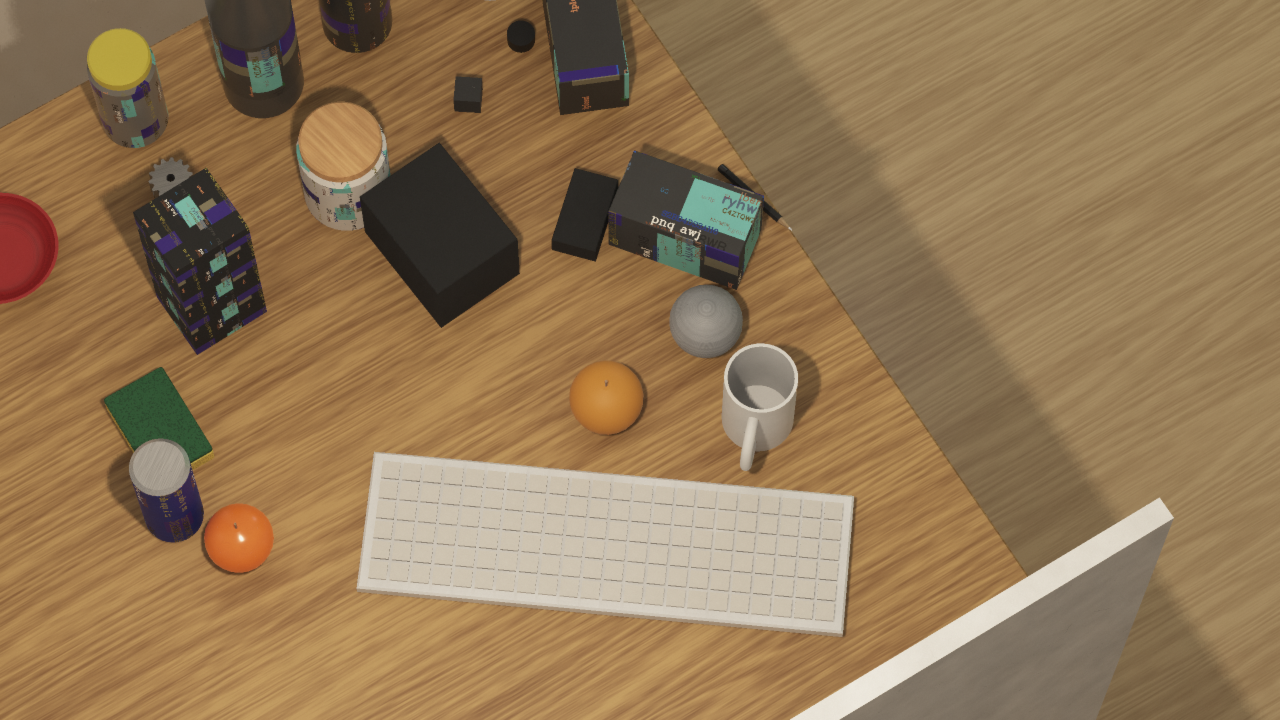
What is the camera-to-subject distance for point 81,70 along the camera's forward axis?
4.414 meters

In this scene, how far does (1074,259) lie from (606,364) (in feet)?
3.064

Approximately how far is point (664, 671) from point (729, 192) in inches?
17.31

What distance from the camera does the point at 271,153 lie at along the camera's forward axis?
12.395 ft

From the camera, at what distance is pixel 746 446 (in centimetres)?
358.8

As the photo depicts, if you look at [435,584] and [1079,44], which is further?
[1079,44]

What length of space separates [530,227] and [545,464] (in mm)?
233

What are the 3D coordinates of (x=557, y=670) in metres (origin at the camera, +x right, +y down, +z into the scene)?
(-0.073, 0.275, 3.597)

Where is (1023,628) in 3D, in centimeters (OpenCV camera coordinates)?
(30.5, 21.3, 322.6)

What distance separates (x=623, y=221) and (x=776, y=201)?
78.4 centimetres

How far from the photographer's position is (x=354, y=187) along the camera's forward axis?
3.656 m

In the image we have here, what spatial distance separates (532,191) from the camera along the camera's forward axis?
3765 mm

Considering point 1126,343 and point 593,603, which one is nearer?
point 593,603

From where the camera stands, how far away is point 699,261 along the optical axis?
3.700 metres

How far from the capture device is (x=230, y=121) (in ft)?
12.433

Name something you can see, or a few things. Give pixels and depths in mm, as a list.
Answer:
- keyboard (606, 544): 3625 mm
- cap (521, 36): 3806 mm

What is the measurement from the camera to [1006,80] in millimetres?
4501
